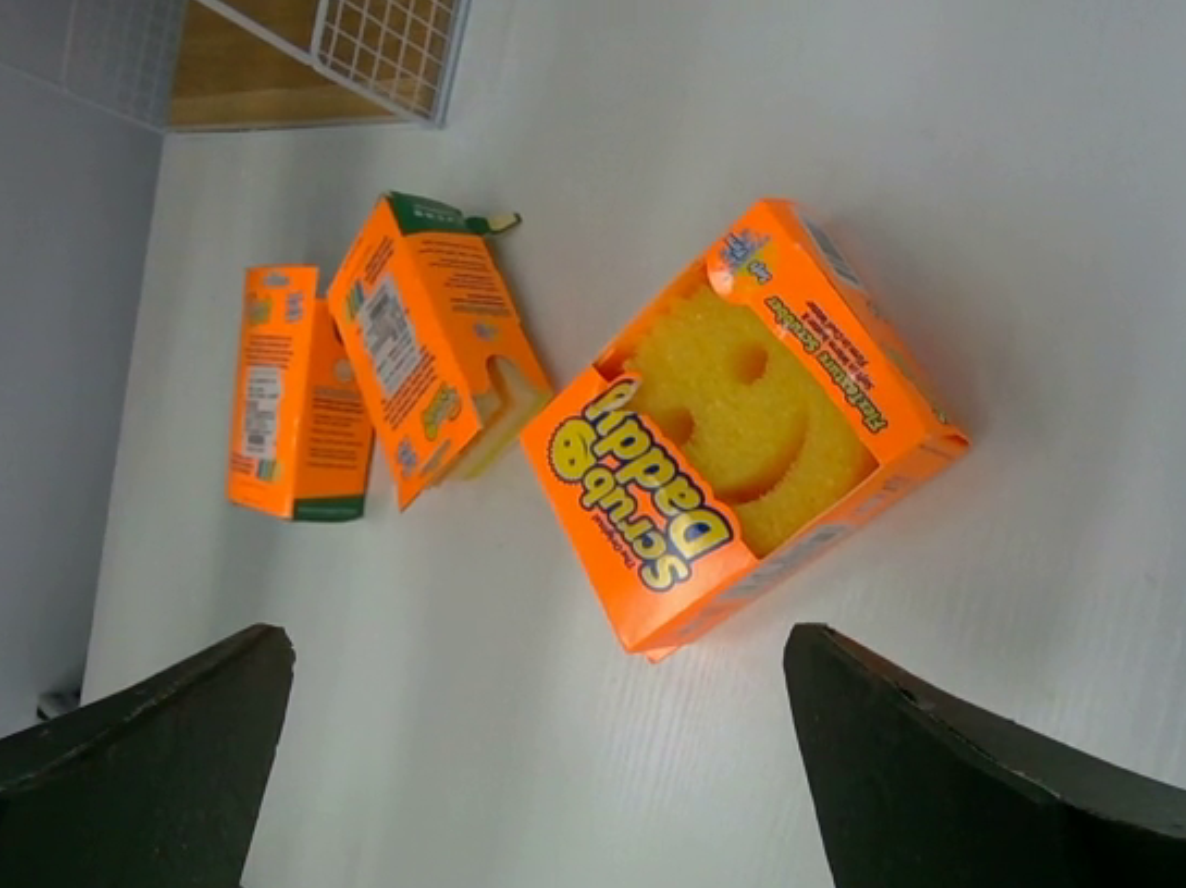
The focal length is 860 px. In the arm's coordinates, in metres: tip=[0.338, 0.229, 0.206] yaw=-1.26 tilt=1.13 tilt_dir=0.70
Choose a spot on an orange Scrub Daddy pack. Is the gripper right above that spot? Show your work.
Orange Scrub Daddy pack: at (760, 412)
Where the gripper would land: (882, 631)
Error right in the image ≈ -0.025 m
Error up in the image ≈ 0.073 m
Image right, in the arm's axes = (cos(yaw), sin(yaw)) = (cos(-1.26), sin(-1.26)) = (0.306, -0.952)
Image up, in the arm's axes = (-sin(yaw), cos(yaw)) = (0.952, 0.306)
Move = error right × image right + error up × image up = -0.025 × (0.306, -0.952) + 0.073 × (0.952, 0.306) = (0.062, 0.046) m
Goal = tip + move = (0.338, 0.229) + (0.062, 0.046) = (0.400, 0.275) m
Length of the move = √(0.062² + 0.046²) = 0.077 m
Lined up (within 0.02 m)? 0.077 ≥ 0.02, so no
